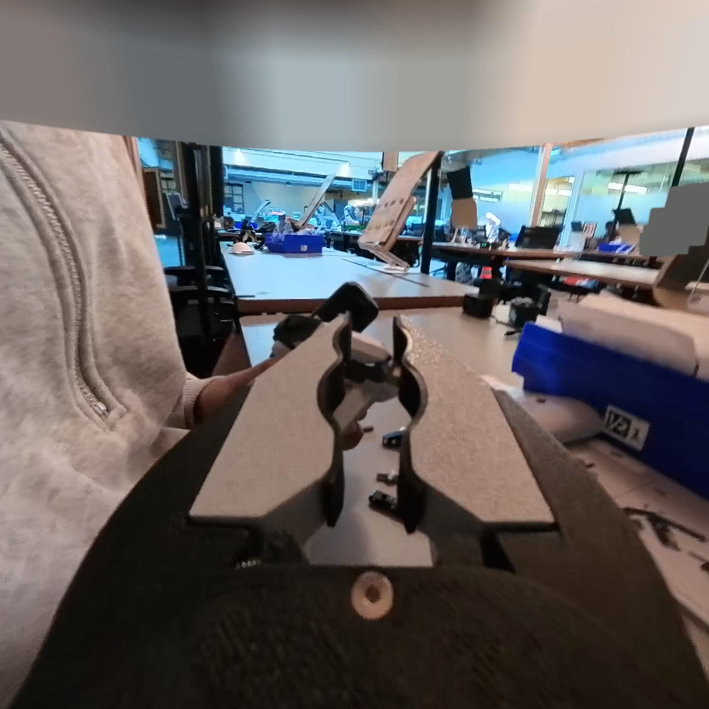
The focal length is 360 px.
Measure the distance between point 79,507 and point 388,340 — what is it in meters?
0.603

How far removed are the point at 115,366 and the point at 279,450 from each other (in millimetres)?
142

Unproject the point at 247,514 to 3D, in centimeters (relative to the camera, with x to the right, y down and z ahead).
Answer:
(-1.9, 2.9, 6.6)

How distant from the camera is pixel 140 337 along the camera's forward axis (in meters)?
0.199

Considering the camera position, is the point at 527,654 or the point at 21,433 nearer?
the point at 527,654

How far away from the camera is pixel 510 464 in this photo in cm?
7.2

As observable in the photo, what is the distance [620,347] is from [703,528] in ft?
0.526

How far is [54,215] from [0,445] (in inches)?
3.21

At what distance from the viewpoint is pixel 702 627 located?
0.642ft

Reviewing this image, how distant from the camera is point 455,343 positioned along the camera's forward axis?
68.4cm

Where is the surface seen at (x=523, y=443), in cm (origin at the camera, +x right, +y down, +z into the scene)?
(3.7, 2.0, 7.7)

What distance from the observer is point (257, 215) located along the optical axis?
4.905 meters

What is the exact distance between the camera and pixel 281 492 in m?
0.069

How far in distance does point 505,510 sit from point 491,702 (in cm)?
2.8

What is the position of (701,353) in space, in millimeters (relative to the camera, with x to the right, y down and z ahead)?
(280, 0, 272)

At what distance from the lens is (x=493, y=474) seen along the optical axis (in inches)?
2.77

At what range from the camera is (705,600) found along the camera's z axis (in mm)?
207

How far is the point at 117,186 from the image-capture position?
0.624 feet

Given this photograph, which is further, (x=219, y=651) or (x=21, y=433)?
(x=21, y=433)

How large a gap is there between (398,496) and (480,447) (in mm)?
21
